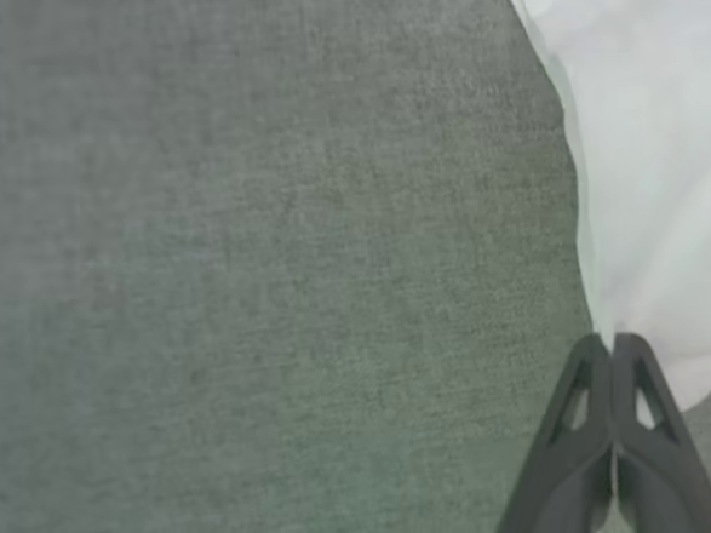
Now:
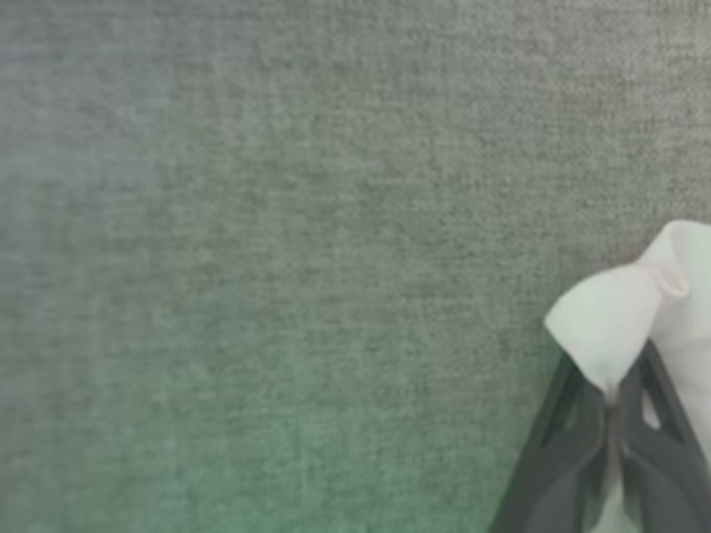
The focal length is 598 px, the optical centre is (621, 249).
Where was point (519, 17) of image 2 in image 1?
out of view
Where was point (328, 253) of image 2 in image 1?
out of view
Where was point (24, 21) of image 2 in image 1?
out of view
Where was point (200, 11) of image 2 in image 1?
out of view
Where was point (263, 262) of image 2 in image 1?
out of view
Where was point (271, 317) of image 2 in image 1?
out of view
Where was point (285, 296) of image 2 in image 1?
out of view
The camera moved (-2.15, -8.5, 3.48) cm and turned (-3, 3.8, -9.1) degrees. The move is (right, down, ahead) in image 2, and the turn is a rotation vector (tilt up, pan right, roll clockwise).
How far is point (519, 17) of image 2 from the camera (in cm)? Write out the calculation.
Same point in image 1: out of view, so can't triangulate
Depth ~ 8.7 cm
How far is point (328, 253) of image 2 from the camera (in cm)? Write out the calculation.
Same point in image 1: out of view, so can't triangulate
Depth ~ 8.2 cm
